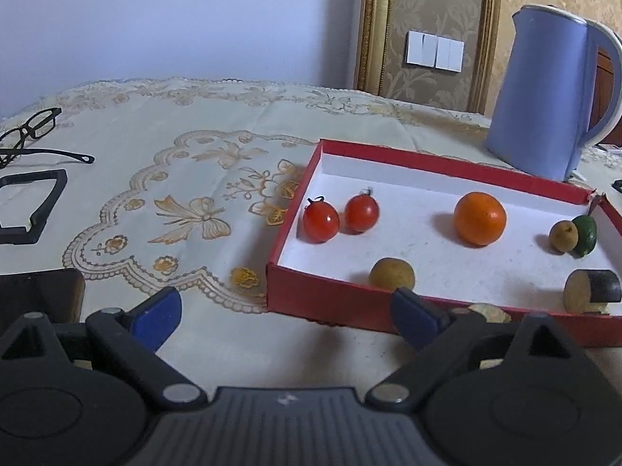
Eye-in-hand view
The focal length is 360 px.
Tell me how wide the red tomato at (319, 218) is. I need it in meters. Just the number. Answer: 0.025
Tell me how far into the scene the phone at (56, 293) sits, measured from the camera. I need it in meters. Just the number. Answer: 0.171
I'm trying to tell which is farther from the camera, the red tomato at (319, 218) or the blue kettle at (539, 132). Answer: blue kettle
